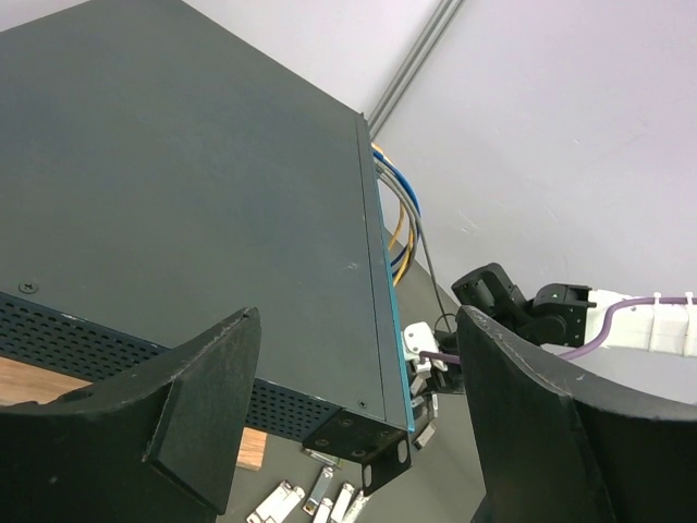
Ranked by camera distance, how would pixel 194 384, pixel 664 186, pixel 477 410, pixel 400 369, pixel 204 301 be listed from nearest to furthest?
pixel 194 384 → pixel 477 410 → pixel 204 301 → pixel 400 369 → pixel 664 186

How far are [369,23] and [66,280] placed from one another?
758 millimetres

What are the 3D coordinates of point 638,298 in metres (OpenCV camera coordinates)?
(0.325, 0.041, 0.481)

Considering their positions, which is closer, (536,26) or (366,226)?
(366,226)

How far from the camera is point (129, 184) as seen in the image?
23.0 centimetres

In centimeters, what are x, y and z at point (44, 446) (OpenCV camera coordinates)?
(-3.7, 2.2, 5.0)

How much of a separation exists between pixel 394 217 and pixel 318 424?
0.86 m

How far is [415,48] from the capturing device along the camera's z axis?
35.58 inches

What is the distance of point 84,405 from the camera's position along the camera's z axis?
6.6cm

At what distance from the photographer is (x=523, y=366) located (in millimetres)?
91

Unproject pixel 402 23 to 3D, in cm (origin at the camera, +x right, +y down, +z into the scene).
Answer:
(9.5, -47.0, 83.2)

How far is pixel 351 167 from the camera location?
16.66 inches

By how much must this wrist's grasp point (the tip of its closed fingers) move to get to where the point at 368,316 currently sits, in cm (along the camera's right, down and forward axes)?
(0.8, 1.6, 12.5)

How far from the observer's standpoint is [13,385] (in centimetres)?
40.5

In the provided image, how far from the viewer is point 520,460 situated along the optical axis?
9.1 cm

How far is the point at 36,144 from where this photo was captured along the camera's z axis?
21.2cm

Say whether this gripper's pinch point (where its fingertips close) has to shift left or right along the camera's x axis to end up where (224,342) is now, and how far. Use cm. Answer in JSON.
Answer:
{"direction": "left", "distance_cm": 3.5}

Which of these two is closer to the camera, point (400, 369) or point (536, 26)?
point (400, 369)

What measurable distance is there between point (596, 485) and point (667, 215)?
0.85 meters

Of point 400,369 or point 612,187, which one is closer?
point 400,369

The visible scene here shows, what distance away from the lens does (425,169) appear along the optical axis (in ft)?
3.22

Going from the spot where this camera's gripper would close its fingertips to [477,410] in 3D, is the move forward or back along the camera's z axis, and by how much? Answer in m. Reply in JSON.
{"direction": "back", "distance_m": 0.027}

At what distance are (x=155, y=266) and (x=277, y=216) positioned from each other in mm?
103

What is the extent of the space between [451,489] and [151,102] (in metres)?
0.60

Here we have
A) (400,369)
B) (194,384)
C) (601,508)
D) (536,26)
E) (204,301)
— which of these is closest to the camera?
(601,508)

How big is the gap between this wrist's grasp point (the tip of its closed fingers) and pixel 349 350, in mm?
98

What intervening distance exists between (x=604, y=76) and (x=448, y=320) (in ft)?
1.74
